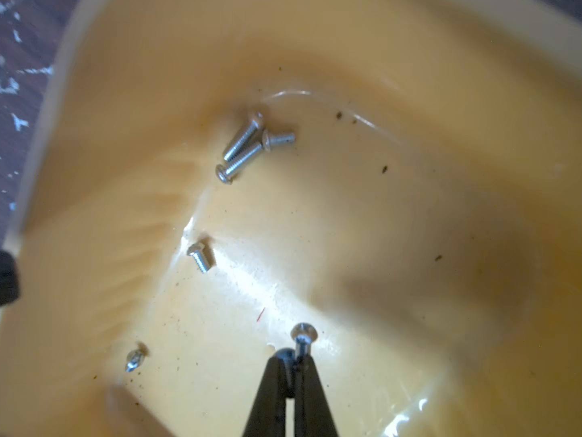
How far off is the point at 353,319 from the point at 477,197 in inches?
2.69

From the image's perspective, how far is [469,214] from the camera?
10.8 centimetres

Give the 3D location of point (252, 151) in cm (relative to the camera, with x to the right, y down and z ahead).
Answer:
(-1.7, -2.8, 12.1)

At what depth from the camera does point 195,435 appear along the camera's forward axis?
0.503 feet

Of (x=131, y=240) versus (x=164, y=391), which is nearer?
(x=131, y=240)

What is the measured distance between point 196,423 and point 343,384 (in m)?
0.090

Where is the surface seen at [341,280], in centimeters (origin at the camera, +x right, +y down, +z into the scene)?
(2.2, 2.6, 12.2)

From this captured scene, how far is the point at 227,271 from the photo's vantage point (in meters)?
0.133

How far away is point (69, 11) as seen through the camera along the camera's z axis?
134 millimetres

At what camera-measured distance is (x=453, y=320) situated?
4.54 inches

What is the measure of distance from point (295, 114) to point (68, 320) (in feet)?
0.413

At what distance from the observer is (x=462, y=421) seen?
0.114m

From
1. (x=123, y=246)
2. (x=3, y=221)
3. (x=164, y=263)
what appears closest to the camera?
(x=123, y=246)

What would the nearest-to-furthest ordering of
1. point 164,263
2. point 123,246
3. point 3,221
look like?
point 123,246 → point 164,263 → point 3,221

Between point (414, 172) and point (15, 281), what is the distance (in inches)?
5.61

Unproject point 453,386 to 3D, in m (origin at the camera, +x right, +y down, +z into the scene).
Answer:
(0.070, 0.068, 0.118)

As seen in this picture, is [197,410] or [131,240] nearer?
[131,240]

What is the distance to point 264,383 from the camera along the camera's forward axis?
0.263 ft

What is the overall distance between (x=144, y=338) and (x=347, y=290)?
0.119m

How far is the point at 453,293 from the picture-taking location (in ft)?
0.374

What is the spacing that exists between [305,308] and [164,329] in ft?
0.267

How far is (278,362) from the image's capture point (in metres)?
0.090

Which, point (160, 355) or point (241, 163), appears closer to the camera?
point (241, 163)
